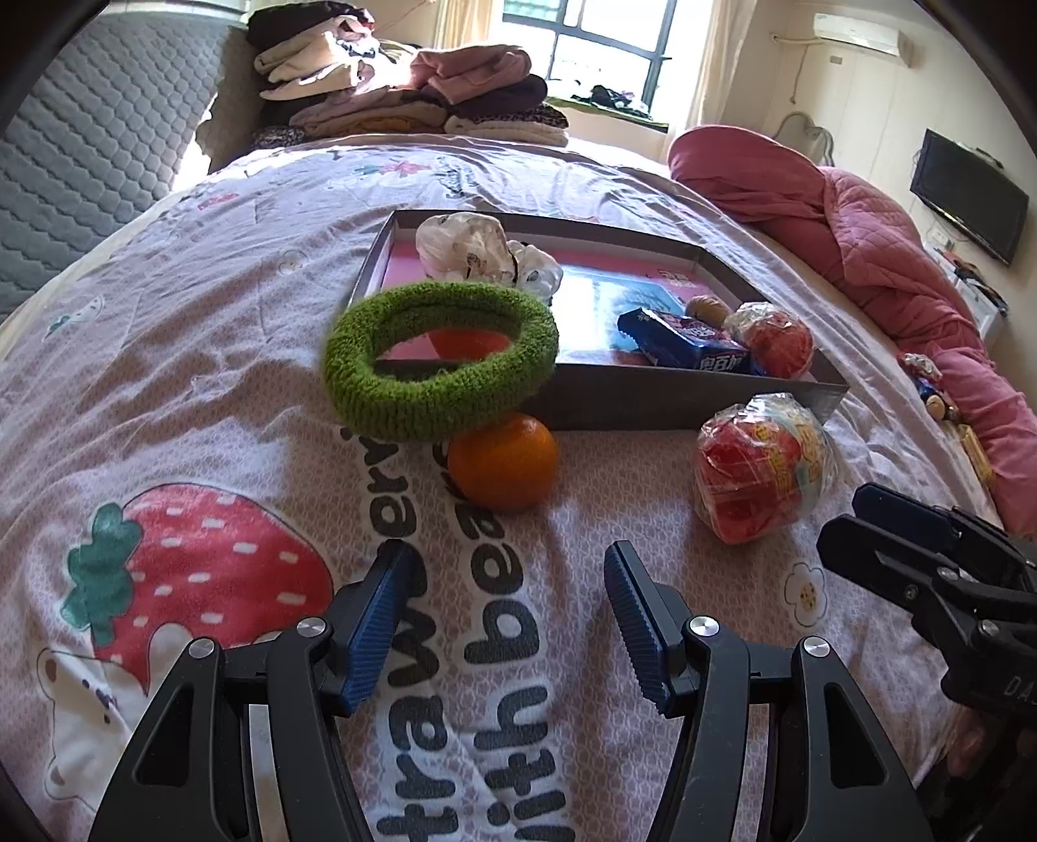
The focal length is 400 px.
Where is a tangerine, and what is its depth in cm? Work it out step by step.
Pixel: (502, 466)
Endpoints: (458, 487), (555, 444)
Size in the image = √((555 - 458)² + (487 - 444)²) = 106 px
Real size ≈ 3.6 cm
Depth = focal length · real size / size in the image = 400 · 3.6 / 106 = 13.6 cm
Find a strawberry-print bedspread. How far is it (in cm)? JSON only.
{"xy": [188, 486], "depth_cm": 12.1}
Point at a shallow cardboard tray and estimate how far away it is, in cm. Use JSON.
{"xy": [584, 396], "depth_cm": 16.5}
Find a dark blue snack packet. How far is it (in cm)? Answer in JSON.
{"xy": [671, 340], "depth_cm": 19.1}
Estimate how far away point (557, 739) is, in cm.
9.3
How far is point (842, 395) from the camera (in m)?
0.198
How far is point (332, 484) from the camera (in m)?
0.138
